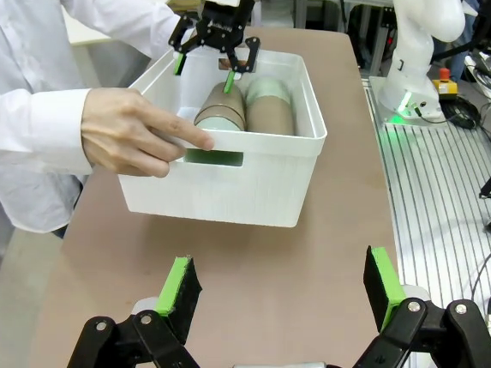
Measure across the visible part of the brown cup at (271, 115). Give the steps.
Actual size ≈ 7.4 cm
Opposite edges: (247, 115), (292, 115)
Size in the image = 292 − 247 = 45 px
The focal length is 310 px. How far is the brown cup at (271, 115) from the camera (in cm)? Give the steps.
Distance = focal length × actual size ÷ size in the image = 310 × 7.4 ÷ 45 = 51.0 cm
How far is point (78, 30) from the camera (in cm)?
110.4
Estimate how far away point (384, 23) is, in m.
1.831
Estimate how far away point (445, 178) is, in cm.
75.2
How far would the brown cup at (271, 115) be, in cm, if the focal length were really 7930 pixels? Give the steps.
Distance = focal length × actual size ÷ size in the image = 7930 × 7.4 ÷ 45 = 1304.0 cm
